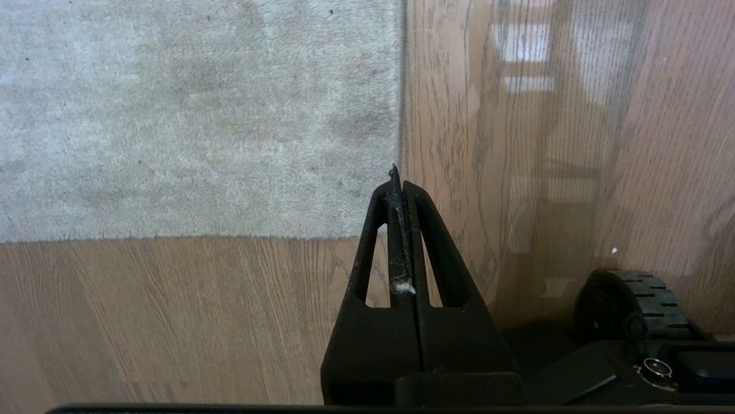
How long is the wheel at <621, 296>? Reply in plain English.
Answer: The true length of the wheel at <621, 296>, not its pixel size, is 12.8cm.
Estimate how far the wheel at <621, 296> lies from the soft cloth at <200, 114> in the physical scene. Reply in plain English.
Answer: Between the soft cloth at <200, 114> and the wheel at <621, 296>, the distance is 57.1cm.
Report the depth value at the soft cloth at <200, 114>. Reply in plain English.
Answer: The soft cloth at <200, 114> has a depth from the camera of 45.3cm.
